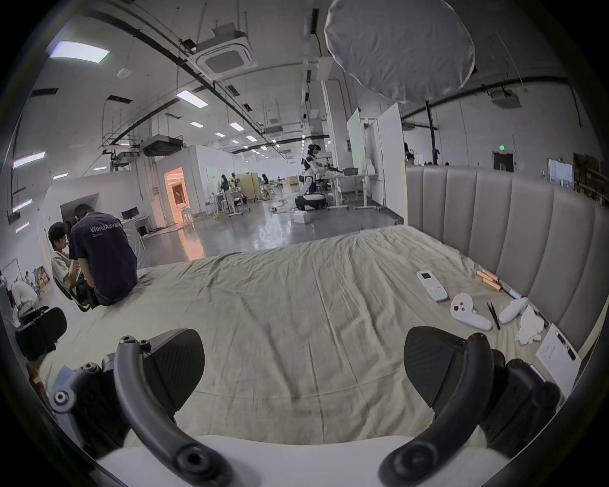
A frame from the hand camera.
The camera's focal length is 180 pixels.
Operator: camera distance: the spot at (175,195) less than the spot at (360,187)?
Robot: No
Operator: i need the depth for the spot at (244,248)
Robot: 2.56 m
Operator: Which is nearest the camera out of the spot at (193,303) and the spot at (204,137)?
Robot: The spot at (193,303)
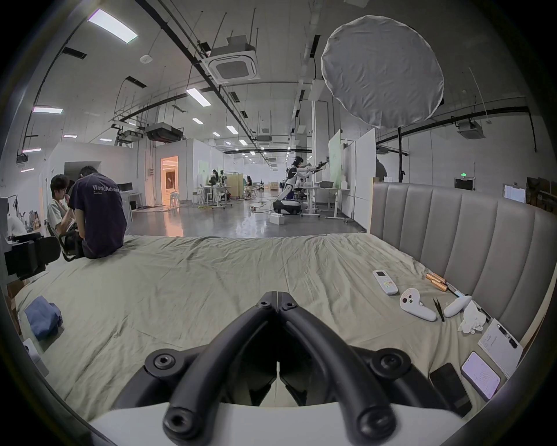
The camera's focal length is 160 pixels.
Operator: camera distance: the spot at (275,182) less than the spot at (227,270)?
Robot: No
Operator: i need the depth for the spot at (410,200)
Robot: 0.61 m
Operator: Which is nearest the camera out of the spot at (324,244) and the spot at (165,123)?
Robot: The spot at (324,244)
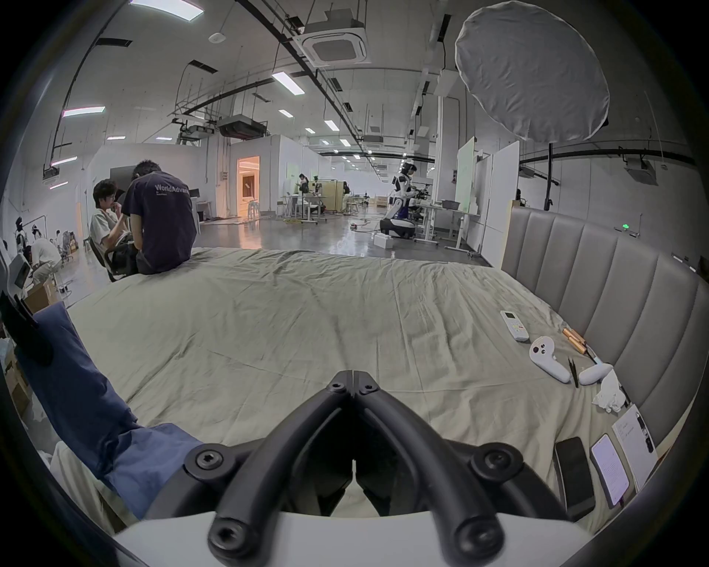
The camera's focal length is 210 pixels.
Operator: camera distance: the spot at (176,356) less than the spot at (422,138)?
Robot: Yes
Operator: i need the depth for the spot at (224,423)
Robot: 0.22 m
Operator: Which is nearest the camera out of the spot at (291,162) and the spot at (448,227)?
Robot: The spot at (448,227)
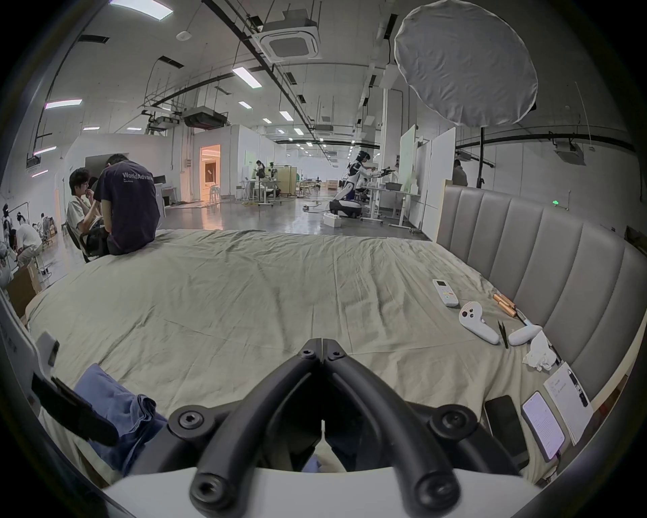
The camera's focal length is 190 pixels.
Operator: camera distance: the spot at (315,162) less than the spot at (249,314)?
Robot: No
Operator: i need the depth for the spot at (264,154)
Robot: 6.58 m
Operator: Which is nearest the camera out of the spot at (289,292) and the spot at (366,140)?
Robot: The spot at (289,292)
